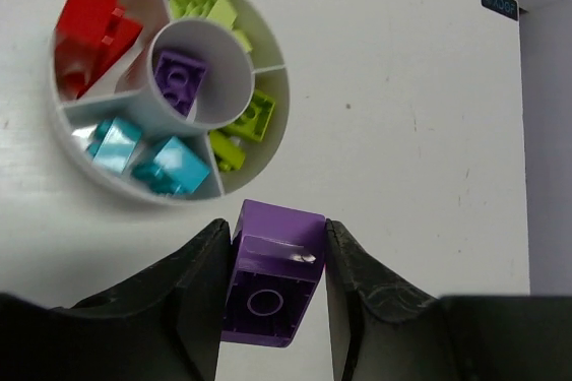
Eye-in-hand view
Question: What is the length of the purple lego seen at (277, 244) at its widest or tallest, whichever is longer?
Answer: about 5.5 centimeters

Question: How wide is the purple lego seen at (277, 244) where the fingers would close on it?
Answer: about 3.0 centimeters

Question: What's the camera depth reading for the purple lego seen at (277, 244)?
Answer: about 13.6 centimeters

